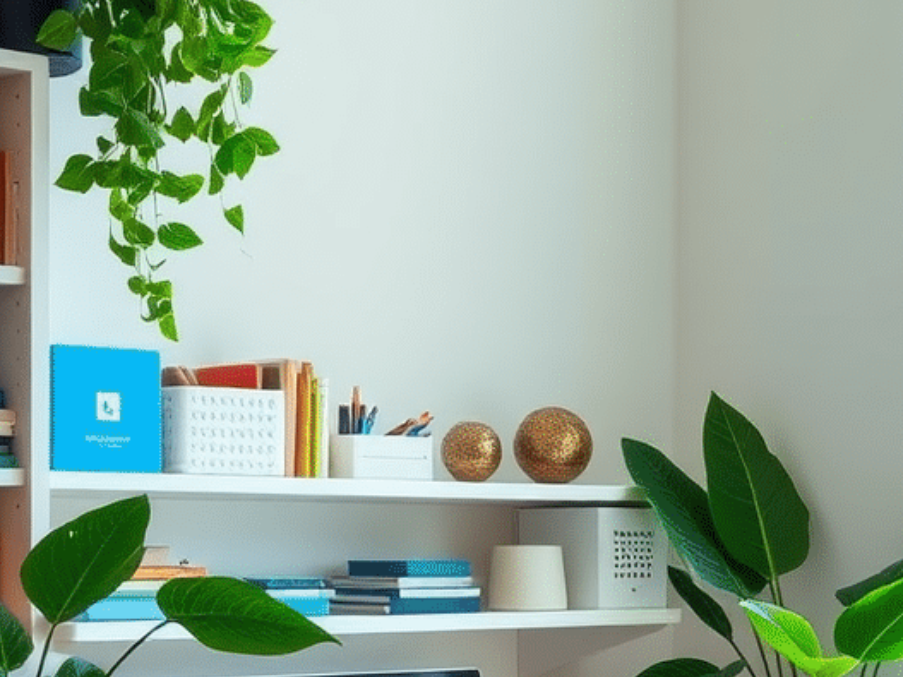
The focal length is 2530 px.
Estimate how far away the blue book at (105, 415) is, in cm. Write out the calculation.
Opposite edges: (103, 346), (103, 471)
Physical size ≈ 16.3 cm
Size in pixels = 471 - 346 = 125 px
Distance = focal length × physical size / size in pixels = 2530 × 16.3 / 125 = 329.9 cm
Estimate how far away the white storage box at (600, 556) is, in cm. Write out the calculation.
Opposite edges: (518, 539), (666, 539)
Physical size ≈ 23.6 cm
Size in pixels = 666 - 518 = 148 px
Distance = focal length × physical size / size in pixels = 2530 × 23.6 / 148 = 403.4 cm
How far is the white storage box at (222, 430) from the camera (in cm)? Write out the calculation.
Opposite edges: (161, 430), (284, 430)
Physical size ≈ 16.8 cm
Size in pixels = 284 - 161 = 123 px
Distance = focal length × physical size / size in pixels = 2530 × 16.8 / 123 = 345.6 cm
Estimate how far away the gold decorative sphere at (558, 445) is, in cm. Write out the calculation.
Opposite edges: (513, 447), (593, 447)
Physical size ≈ 12.7 cm
Size in pixels = 593 - 513 = 80 px
Distance = focal length × physical size / size in pixels = 2530 × 12.7 / 80 = 401.6 cm
